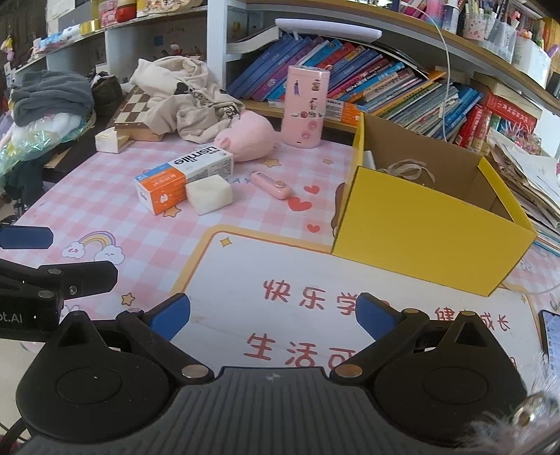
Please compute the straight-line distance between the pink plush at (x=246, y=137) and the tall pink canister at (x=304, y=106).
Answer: ~13.7 centimetres
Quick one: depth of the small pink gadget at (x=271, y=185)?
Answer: ~37.0 centimetres
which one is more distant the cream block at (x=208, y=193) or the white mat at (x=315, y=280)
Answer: The cream block
